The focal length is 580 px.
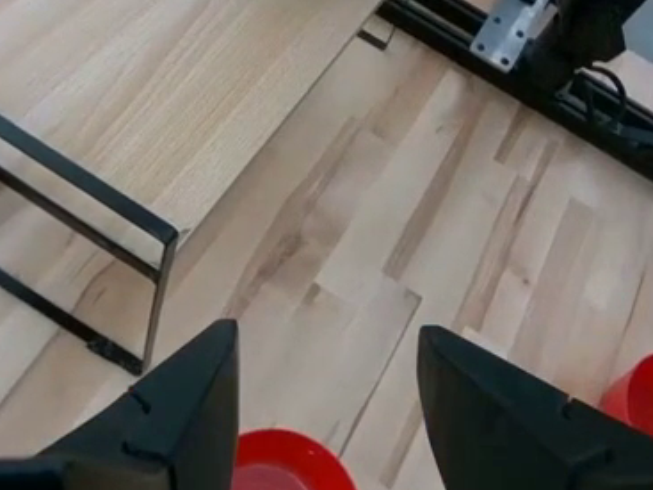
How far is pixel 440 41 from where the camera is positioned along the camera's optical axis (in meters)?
0.648

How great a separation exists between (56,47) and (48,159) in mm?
105

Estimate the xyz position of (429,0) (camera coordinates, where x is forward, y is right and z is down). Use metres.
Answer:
(0.669, 0.116, -0.279)

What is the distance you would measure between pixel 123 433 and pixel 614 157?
2.262 feet

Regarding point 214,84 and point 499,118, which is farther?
point 499,118

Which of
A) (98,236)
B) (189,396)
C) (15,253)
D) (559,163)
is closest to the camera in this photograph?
(189,396)

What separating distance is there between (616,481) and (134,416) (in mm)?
52

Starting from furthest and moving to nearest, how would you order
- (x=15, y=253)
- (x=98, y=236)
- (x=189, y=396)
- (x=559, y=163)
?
(x=559, y=163)
(x=15, y=253)
(x=98, y=236)
(x=189, y=396)

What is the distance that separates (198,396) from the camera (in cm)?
7.3

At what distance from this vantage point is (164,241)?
277mm

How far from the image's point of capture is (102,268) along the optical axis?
445mm

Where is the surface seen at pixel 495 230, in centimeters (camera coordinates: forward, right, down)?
(56.5, 16.0, -1.4)

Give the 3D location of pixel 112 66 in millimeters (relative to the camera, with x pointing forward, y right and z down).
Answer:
(348, -133, -111)

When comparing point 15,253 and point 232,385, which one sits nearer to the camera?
point 232,385

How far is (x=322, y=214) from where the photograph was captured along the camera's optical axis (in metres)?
0.522

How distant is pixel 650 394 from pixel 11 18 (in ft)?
1.859

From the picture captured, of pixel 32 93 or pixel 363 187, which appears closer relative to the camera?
pixel 32 93

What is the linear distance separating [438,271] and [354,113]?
181mm

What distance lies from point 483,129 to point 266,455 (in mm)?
404

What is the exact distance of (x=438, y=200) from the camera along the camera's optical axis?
56.3cm

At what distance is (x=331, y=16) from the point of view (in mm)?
419

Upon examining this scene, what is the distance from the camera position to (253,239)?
0.492m

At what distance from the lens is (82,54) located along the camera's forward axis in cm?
34.6
